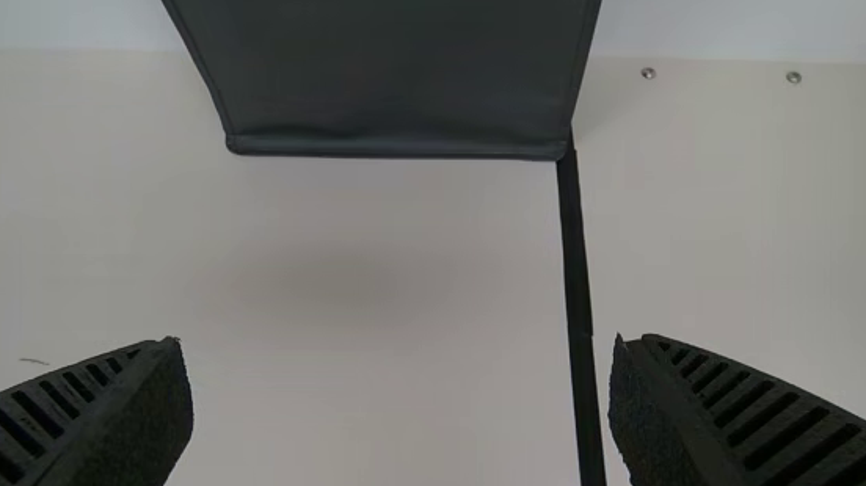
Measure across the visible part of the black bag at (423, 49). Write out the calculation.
Actual span ≈ 28.5 cm
Endpoints: (190, 49), (587, 49)
Span in the image = 587 - 190 = 397 px
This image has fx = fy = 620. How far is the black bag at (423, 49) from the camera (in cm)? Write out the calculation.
Depth = focal length * actual span / span in the image = 620 * 28.5 / 397 = 44.5 cm
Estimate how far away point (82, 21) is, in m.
0.558
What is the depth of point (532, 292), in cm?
48.3
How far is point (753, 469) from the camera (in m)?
0.079
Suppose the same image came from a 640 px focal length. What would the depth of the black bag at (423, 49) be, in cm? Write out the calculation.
Depth = focal length * actual span / span in the image = 640 * 28.5 / 397 = 45.9 cm
